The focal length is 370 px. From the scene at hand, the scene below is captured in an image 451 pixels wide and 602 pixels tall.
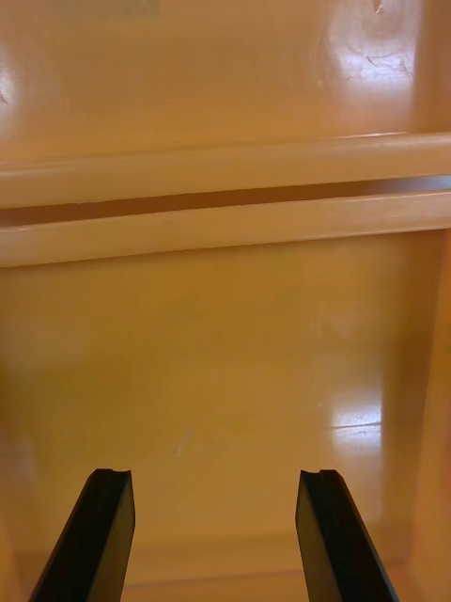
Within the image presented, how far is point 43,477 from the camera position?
255 mm

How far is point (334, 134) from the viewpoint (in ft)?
0.633

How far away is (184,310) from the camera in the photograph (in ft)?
0.723

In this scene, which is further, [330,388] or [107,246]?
[330,388]

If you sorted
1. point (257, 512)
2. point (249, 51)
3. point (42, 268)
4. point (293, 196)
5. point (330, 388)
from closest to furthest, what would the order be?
point (293, 196), point (249, 51), point (42, 268), point (330, 388), point (257, 512)

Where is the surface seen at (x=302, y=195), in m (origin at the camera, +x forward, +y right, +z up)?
(0.144, 0.033, 0.041)

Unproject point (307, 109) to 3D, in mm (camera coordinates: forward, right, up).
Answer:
(189, 46, 98)

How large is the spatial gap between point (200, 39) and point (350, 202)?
11.1 centimetres

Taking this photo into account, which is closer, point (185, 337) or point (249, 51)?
point (249, 51)

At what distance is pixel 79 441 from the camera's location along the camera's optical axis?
247 mm

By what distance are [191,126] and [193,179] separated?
0.226ft

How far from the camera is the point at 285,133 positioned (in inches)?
7.55

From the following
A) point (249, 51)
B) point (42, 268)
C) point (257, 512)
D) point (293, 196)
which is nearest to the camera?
point (293, 196)

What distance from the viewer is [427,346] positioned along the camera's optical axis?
0.237 m

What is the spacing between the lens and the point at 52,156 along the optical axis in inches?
7.51

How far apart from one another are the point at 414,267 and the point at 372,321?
1.57 inches

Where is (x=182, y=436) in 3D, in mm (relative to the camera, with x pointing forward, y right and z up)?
(249, -23, -91)

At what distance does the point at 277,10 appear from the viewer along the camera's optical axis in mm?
174

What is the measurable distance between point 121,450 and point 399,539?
0.232m

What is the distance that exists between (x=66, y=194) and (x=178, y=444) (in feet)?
0.592

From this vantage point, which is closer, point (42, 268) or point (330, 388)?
point (42, 268)

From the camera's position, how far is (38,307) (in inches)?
8.49

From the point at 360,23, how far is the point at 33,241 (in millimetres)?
183
